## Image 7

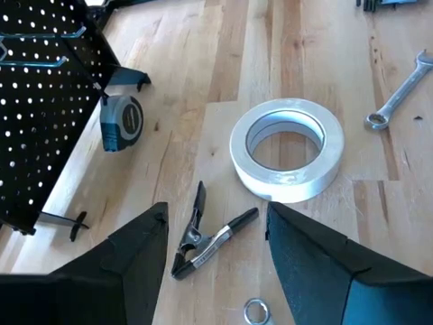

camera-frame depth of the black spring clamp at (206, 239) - 29 cm
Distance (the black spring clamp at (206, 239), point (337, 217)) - 13 cm
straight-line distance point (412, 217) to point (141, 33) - 54 cm
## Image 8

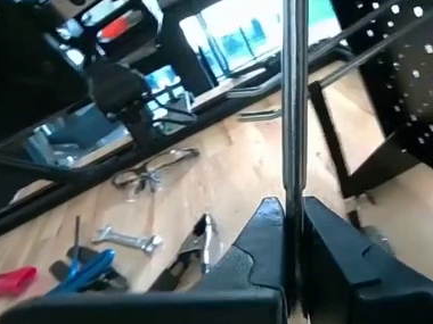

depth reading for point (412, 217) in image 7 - 28 cm
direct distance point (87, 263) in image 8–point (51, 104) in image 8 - 34 cm
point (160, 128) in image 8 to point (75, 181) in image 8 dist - 17 cm
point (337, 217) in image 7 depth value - 29 cm
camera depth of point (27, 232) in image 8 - 66 cm
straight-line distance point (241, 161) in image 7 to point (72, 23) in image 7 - 30 cm
